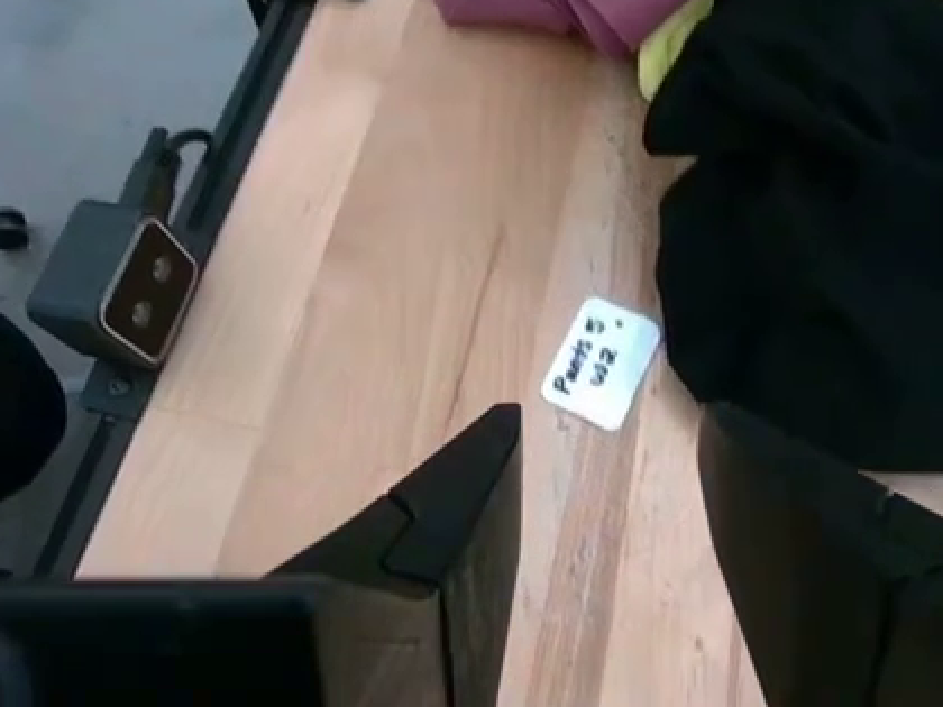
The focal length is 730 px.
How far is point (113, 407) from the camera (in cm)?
26.9
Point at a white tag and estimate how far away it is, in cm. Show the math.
Location: (602, 364)
Opposite edges: (577, 414), (629, 310)
Span in the image = sqrt((629 - 577)^2 + (414 - 310)^2) = 116 px
True span ≈ 4.9 cm
Distance = focal length * true span / span in the image = 730 * 4.9 / 116 = 30.8 cm
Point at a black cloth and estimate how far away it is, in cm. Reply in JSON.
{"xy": [917, 214], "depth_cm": 22.8}
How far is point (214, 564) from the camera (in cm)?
25.2
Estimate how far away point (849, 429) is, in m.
0.257
